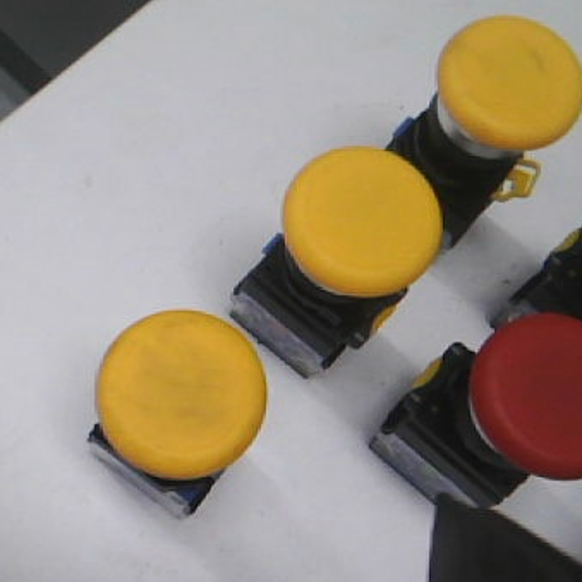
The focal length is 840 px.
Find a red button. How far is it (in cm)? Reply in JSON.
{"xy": [553, 394], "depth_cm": 18.9}
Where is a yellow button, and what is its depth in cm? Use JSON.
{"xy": [181, 388], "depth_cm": 18.4}
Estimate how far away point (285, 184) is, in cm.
28.2
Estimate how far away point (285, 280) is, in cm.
22.6
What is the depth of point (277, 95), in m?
0.29
